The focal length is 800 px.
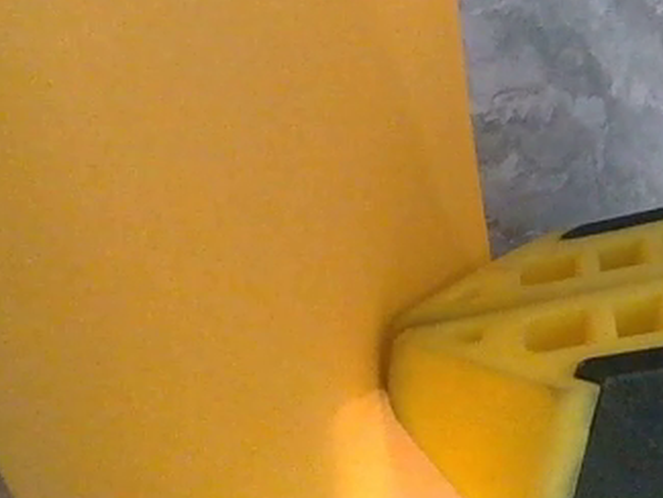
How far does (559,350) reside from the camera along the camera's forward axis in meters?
0.117

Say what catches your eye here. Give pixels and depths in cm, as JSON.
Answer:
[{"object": "paper", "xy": [170, 227], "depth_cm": 10.0}]

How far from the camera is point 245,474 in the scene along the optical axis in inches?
4.53

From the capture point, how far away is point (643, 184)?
18.1cm

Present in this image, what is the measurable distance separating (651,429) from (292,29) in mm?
69

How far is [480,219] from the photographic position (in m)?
0.142

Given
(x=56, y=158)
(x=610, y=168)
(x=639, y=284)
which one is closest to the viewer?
(x=56, y=158)

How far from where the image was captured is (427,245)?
0.438 ft

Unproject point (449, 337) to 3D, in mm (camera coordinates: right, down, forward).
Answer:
(18, 13, 120)

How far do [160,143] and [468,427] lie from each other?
0.057 metres

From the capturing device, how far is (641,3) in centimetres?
16.4

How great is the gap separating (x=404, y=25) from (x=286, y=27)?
0.022m

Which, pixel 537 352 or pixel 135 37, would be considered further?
pixel 537 352

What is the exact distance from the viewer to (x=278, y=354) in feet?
0.379

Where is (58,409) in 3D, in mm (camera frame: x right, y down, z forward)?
(-30, 18, 95)

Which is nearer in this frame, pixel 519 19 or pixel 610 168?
pixel 519 19

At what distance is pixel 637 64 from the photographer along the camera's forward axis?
0.552ft

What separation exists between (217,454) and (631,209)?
0.115m
